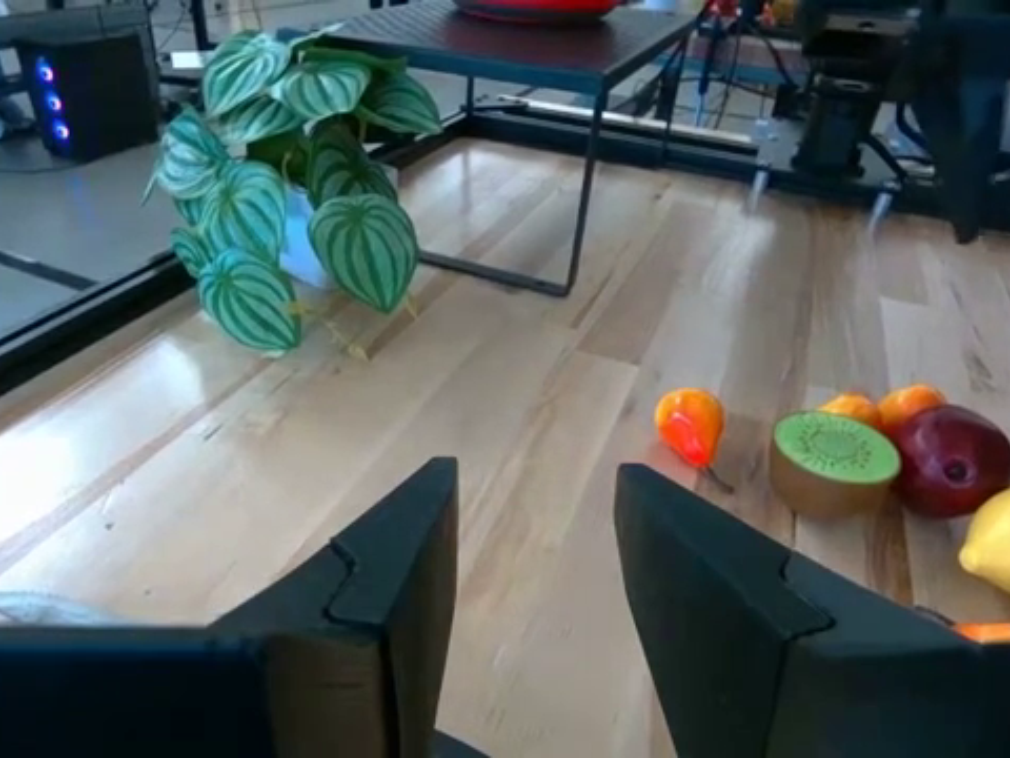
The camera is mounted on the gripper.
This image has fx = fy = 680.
In a photo editor, should I drag the green striped leafy plant right or left to bring it horizontally closer to the dark red apple?
right
If motion from the green striped leafy plant's position to the cut kiwi's position continued one more equal step, would it end up to the right or left of the cut kiwi?
right
If the camera swivels sideways, in which direction, right or left, is the dark red apple lost before it is ever centred?
left
